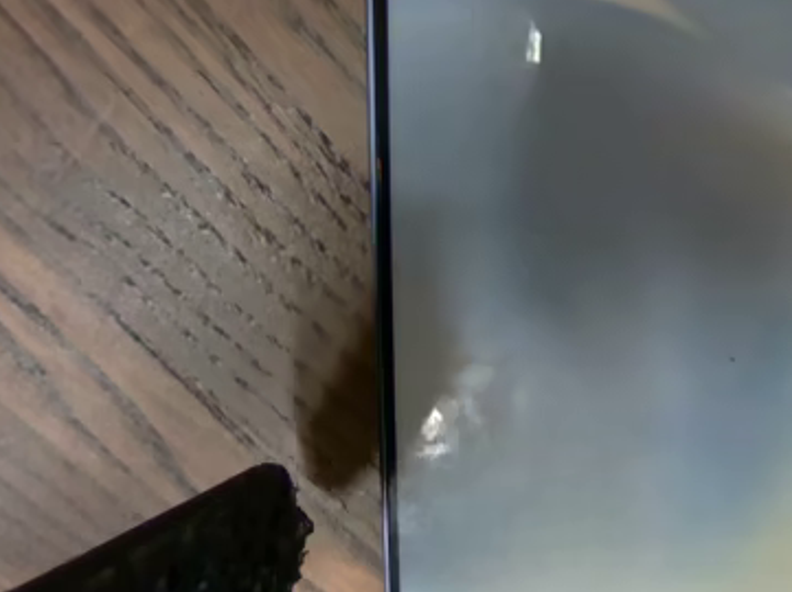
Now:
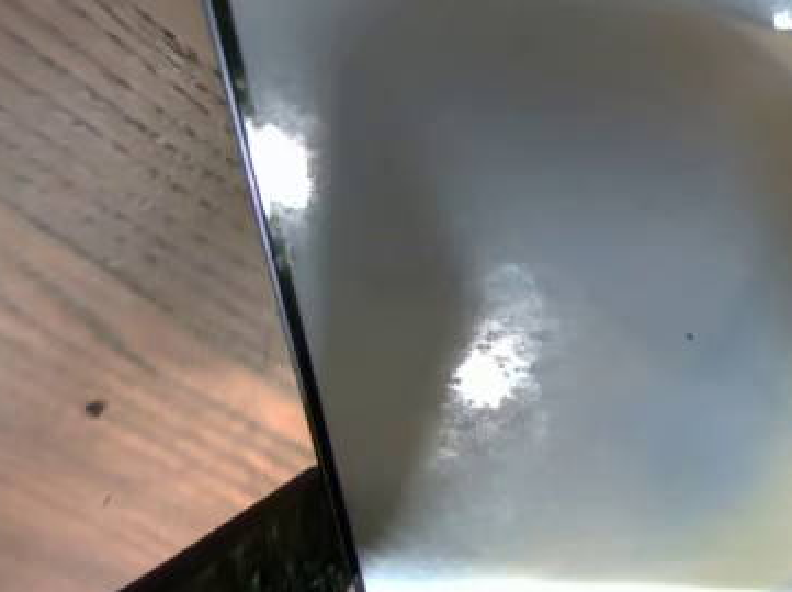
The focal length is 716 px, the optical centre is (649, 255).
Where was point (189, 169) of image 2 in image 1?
[310, 288]
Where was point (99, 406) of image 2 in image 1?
hidden
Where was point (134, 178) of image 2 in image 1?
[247, 291]
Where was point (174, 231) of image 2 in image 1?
[275, 354]
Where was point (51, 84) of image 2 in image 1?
[186, 181]
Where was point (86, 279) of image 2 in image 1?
[165, 398]
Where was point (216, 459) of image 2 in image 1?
out of view
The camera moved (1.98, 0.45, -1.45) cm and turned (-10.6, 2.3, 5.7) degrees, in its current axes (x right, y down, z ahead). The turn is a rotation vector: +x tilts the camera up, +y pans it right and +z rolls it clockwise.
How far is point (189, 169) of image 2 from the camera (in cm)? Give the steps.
Same point in image 1: (310, 288)
Lens distortion: small
Without the rotation = (310, 288) rotated by (10.6, -2.3, -5.7) degrees = (271, 190)
Disparity in x = 271 - 189 = 82 px
Pixels from centre = 271 - 649 = -378 px
Depth = (focal length * move right - pixels from centre * move ahead) / disparity = (716 * 1.98 - (-378) * (-1.45)) / 82 = (1417.68 - 548.1) / 82 = 869.58 / 82 = 10.6 cm
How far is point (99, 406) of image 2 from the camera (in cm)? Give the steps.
Same point in image 1: hidden, so can't triangulate
Depth ~ 12.6 cm
